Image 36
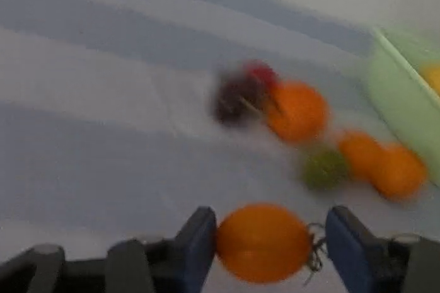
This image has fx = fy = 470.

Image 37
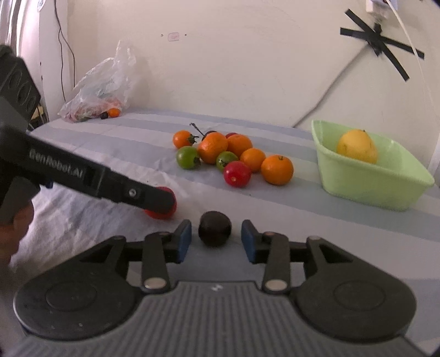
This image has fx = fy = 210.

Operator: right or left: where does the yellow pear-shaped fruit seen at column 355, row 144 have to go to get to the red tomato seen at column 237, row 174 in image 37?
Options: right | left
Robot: left
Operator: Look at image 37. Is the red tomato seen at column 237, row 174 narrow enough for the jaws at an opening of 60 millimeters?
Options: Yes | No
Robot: Yes
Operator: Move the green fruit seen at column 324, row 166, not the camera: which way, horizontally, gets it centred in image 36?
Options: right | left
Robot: left
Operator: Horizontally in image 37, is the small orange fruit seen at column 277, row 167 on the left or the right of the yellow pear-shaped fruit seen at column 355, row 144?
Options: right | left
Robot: left
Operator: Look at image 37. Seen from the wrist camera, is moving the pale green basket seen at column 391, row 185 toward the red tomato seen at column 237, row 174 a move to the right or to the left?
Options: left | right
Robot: left
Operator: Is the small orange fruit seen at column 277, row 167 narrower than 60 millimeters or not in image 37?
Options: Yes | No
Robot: Yes
